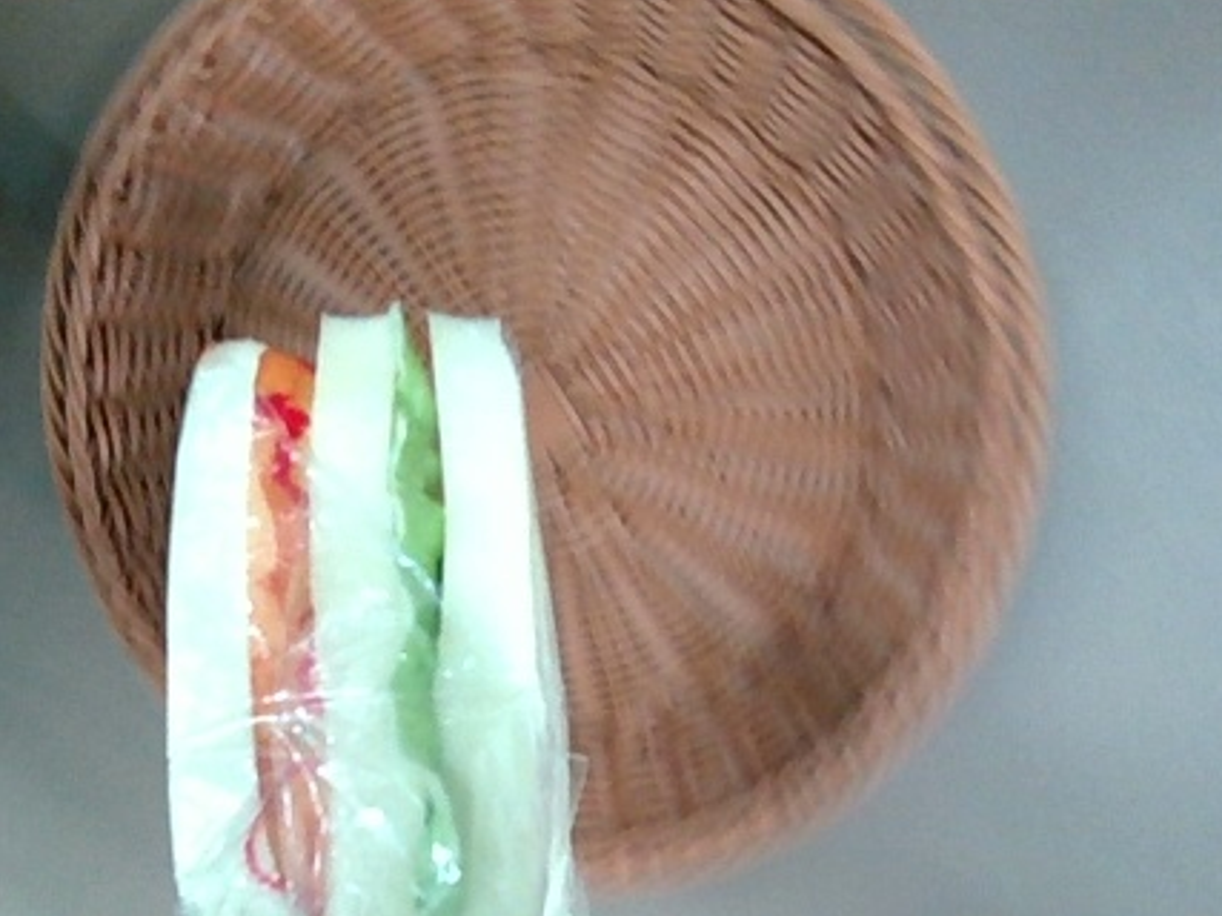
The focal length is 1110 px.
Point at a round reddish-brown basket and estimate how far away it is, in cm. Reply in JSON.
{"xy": [774, 427], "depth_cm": 34.6}
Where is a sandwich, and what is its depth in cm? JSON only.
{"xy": [367, 774], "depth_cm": 12.0}
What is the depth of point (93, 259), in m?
0.323
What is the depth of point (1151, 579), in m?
0.353
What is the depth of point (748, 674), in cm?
36.6
